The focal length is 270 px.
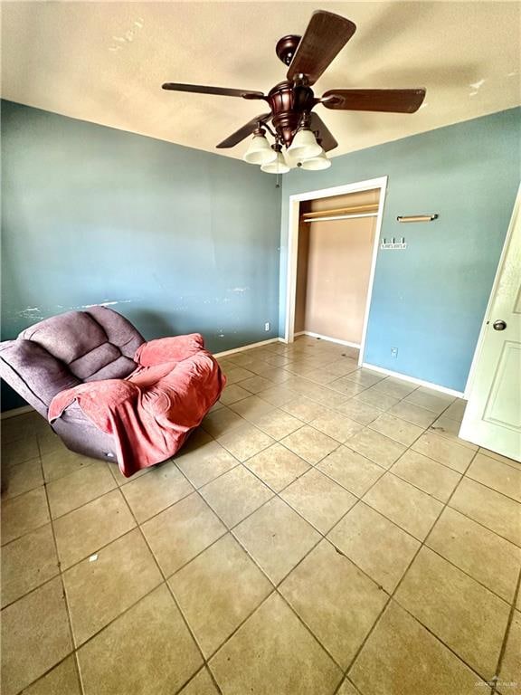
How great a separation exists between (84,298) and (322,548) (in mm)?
2733

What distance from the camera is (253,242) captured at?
361 centimetres

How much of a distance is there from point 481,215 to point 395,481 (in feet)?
7.56

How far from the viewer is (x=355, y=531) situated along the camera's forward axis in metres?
1.36

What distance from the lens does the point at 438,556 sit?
126cm

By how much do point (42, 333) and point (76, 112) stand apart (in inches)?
71.8

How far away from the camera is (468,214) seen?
7.64 feet

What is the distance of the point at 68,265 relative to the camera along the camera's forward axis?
2.40 m

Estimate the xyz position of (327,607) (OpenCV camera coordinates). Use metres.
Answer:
(0.27, 1.05, 1.07)

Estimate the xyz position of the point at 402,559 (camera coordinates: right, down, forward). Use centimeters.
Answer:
(67, 99, 124)

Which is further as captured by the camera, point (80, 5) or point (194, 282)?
point (194, 282)

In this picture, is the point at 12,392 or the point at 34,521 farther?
the point at 12,392

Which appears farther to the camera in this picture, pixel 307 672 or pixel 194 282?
pixel 194 282

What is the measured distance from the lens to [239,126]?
2.35m

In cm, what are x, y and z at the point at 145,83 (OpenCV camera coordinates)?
(-78, -178, 179)

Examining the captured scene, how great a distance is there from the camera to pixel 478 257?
7.66 feet

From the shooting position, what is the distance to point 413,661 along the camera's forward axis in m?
0.93

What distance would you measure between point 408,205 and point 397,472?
8.12ft

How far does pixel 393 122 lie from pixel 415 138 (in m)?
0.40

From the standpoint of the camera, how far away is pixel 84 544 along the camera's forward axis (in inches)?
51.2

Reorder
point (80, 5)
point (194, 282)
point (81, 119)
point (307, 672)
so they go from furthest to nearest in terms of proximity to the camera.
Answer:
point (194, 282) → point (81, 119) → point (80, 5) → point (307, 672)

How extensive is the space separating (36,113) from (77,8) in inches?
48.0

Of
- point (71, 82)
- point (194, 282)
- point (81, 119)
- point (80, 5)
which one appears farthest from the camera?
point (194, 282)
